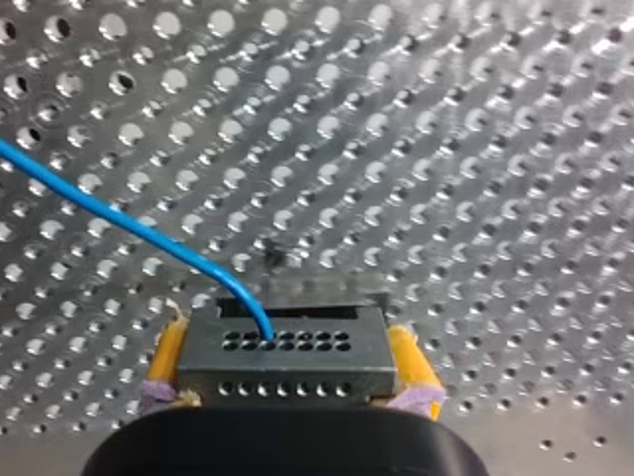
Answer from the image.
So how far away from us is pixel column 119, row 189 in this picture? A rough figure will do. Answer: About 25 cm
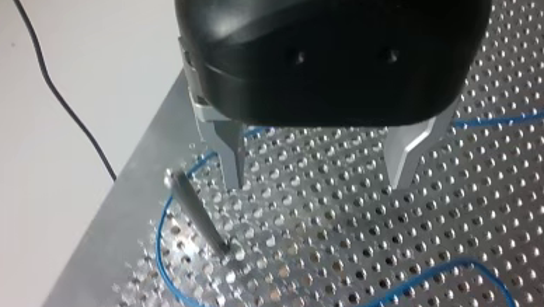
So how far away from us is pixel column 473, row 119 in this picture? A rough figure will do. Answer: About 41 cm
